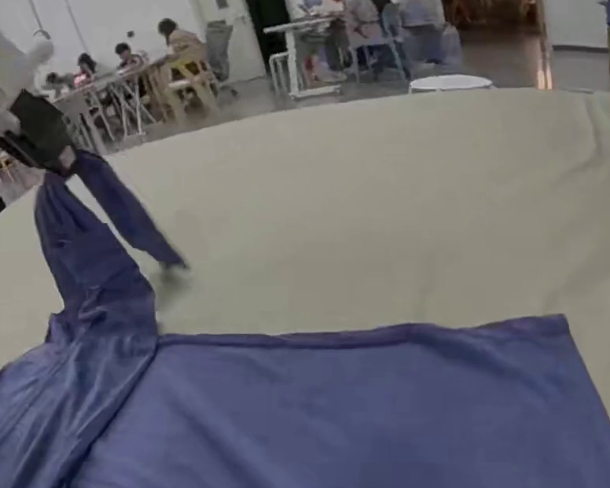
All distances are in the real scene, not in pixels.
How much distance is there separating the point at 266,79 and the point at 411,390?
6471 mm

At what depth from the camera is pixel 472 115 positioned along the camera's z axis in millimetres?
962

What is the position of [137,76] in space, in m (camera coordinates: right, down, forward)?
(-1.893, -2.100, 4.974)

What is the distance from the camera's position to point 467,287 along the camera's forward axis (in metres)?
0.415

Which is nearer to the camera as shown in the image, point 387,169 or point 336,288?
point 336,288

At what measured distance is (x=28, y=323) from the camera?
520mm

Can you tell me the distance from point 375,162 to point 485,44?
7.015 metres

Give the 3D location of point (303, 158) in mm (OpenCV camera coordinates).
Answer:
(-1, -165, 862)

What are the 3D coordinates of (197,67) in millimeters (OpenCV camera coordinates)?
(-1100, -2001, 4721)

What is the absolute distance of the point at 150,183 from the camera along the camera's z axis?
0.971 metres

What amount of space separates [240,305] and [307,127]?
734mm

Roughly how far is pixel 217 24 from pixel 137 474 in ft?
18.931

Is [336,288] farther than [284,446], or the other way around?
[336,288]

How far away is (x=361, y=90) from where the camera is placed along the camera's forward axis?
4.284 m

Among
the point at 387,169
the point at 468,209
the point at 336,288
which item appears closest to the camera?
the point at 336,288

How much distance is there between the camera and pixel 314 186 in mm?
711

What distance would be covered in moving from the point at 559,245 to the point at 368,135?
538 millimetres

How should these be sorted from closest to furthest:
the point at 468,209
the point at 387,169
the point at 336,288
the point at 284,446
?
the point at 284,446, the point at 336,288, the point at 468,209, the point at 387,169

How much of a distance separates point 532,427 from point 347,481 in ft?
0.441

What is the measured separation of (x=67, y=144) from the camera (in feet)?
1.265

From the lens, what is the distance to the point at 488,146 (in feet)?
2.492

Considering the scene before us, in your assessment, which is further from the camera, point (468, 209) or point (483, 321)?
point (468, 209)

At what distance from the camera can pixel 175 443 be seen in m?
0.302
